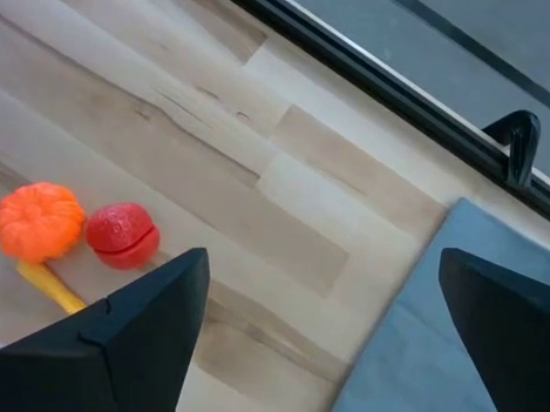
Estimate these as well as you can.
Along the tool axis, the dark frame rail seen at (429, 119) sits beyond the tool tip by 10.3 inches.
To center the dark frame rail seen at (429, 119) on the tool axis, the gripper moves 4.3 inches right and 0.0 inches up.
